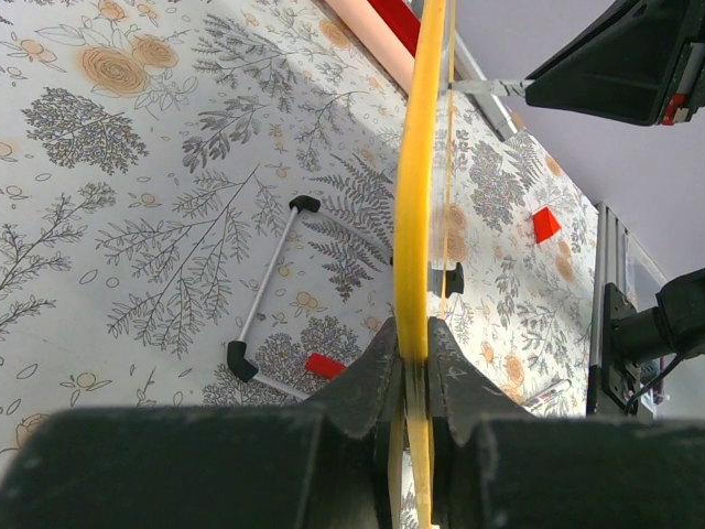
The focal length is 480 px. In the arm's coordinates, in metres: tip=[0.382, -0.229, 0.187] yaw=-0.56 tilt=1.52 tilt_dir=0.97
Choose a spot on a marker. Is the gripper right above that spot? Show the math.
Marker: pixel (551, 393)
Spot straight below the gripper: (218, 450)
Offset right in the image: about 0.319 m
Offset up in the image: about 0.111 m
Image right, in the arm's axes = (cos(yaw), sin(yaw)) = (cos(-0.56), sin(-0.56)) = (0.847, -0.531)
Image up, in the arm's axes = (-sin(yaw), cos(yaw)) = (0.531, 0.847)
Move = offset right * image right + offset up * image up = 0.319 * (0.847, -0.531) + 0.111 * (0.531, 0.847) = (0.329, -0.075) m
New position = tip + move = (0.382, -0.229) + (0.329, -0.075) = (0.711, -0.304) m
Distance to move = sqrt(0.329^2 + (-0.075)^2) = 0.337 m
Lined up (within 0.02 m)? 0.337 >= 0.02, so no
